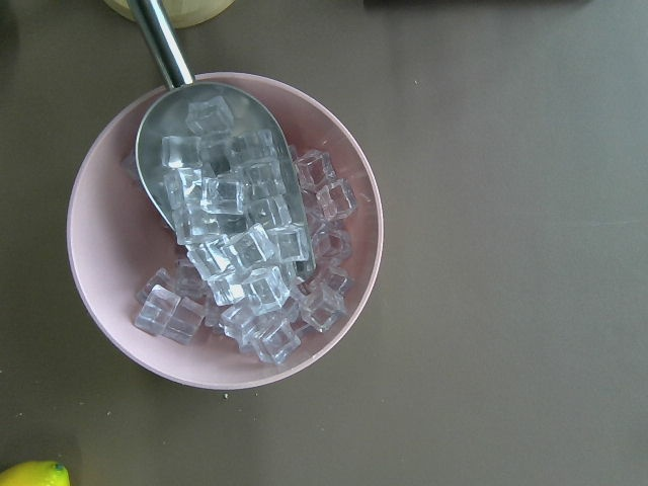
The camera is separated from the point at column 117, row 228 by 13 inches.
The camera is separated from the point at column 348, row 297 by 13 inches.
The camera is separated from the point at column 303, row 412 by 15 inches.
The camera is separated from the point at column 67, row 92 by 16 inches.
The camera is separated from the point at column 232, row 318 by 12 inches.
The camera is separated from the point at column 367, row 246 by 13 inches.
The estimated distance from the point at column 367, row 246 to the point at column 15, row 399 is 13 inches.
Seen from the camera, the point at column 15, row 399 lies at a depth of 15 inches.
